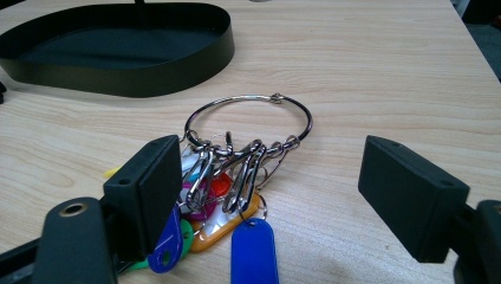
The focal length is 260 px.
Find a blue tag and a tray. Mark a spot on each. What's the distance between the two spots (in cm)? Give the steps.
Blue tag: at (254, 269), depth: about 11.5 cm
Tray: at (138, 50), depth: about 31.0 cm
Gap across the image: about 21.7 cm
Depth gap = 31.0 - 11.5 = 19.5 cm
Distance = sqrt(gap across the image^2 + depth gap^2) = sqrt(21.7^2 + 19.5^2) = 29.2 cm
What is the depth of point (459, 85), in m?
0.200
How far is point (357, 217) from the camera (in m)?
0.133
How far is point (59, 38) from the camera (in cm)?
36.7
